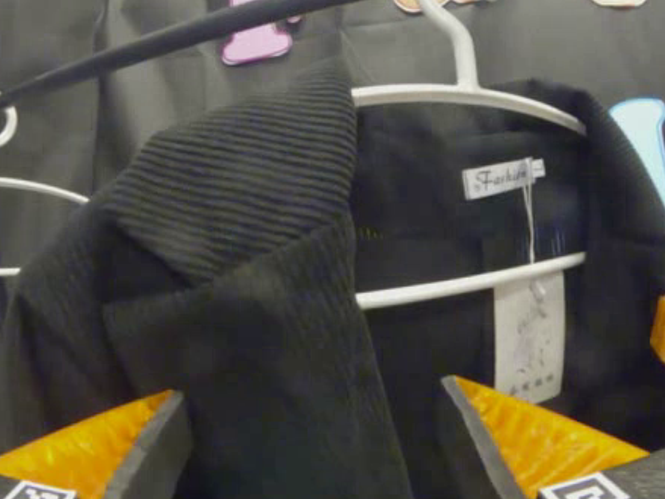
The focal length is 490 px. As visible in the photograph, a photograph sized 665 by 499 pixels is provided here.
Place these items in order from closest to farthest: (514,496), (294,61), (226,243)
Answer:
1. (514,496)
2. (226,243)
3. (294,61)

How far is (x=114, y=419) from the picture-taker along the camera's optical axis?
135 mm

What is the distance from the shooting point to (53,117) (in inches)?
37.53

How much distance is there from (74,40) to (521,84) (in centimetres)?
116.7

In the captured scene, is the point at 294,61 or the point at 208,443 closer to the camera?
the point at 208,443

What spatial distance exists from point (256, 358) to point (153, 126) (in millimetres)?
1040

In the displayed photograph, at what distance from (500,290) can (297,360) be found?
14.7cm

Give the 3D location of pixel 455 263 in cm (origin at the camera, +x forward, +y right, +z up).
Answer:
(25.1, 6.4, -1.0)

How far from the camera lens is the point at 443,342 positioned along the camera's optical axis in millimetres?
255

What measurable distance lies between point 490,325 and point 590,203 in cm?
9.7

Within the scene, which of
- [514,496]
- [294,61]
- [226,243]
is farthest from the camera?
[294,61]

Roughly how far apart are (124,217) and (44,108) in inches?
40.47

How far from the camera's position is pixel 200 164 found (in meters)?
0.161

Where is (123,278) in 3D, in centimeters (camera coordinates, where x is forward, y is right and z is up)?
(16.0, -7.3, -1.4)

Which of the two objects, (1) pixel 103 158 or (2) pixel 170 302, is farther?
(1) pixel 103 158

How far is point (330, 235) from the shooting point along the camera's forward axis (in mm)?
155

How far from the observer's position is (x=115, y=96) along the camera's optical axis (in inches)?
42.01

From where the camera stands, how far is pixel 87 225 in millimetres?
159

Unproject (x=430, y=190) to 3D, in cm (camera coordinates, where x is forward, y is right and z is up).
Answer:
(24.4, 5.1, 3.3)

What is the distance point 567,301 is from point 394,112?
0.553ft

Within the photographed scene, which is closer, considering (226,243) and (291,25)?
(226,243)

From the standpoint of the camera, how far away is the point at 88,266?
0.159m

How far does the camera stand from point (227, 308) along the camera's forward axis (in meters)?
0.152
